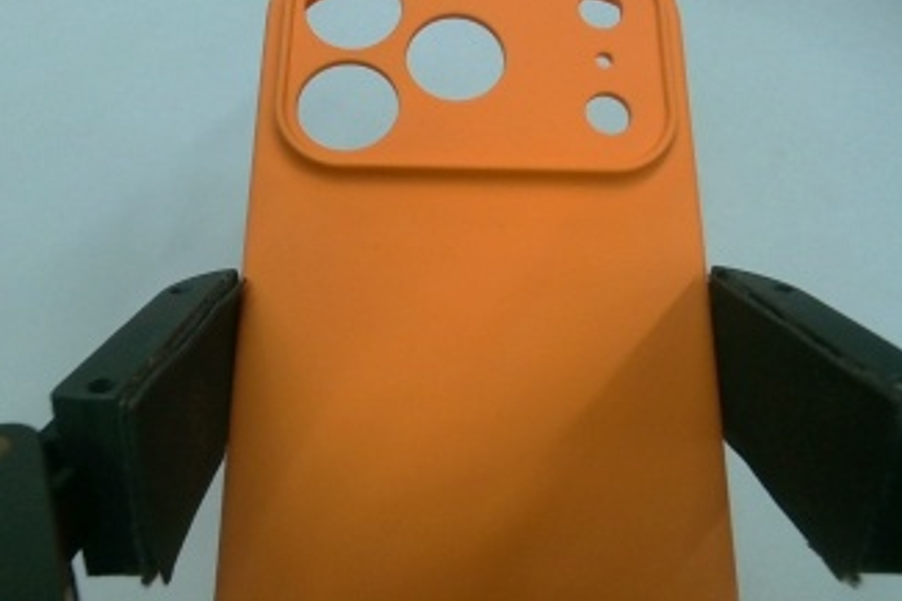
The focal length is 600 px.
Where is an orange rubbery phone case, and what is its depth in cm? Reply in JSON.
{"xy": [477, 455], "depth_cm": 7.9}
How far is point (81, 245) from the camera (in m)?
0.199
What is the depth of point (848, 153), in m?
0.219
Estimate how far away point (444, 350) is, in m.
0.083
